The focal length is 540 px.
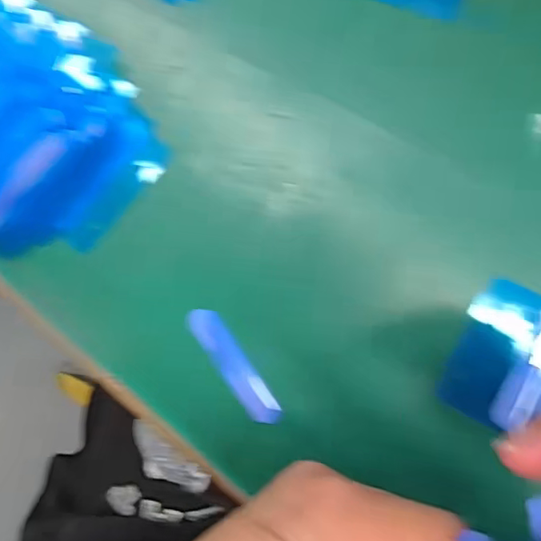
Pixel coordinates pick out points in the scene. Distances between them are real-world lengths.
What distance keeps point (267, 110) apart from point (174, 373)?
0.12 metres

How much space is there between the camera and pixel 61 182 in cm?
20.1

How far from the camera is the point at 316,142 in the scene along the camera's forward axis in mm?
226

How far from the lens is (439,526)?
0.18m

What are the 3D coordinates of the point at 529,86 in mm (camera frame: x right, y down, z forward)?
(104, -76, 221)

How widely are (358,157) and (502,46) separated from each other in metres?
0.07

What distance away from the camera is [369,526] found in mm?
168

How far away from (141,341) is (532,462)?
14.6 cm

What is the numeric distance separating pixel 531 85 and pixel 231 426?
0.606 ft

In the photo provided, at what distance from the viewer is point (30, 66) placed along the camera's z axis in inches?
7.05

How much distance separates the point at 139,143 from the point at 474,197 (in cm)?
13.9

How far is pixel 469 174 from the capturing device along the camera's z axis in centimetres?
22.5

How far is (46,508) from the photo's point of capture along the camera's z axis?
1.409 feet

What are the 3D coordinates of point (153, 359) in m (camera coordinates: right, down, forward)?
(-0.051, 0.036, 0.231)

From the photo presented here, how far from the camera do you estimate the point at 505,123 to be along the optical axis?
22.3cm

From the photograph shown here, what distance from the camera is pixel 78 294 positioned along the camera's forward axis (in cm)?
21.9

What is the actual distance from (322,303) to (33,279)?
0.12m

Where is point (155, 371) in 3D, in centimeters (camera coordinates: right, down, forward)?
(-5.0, 4.1, 23.0)
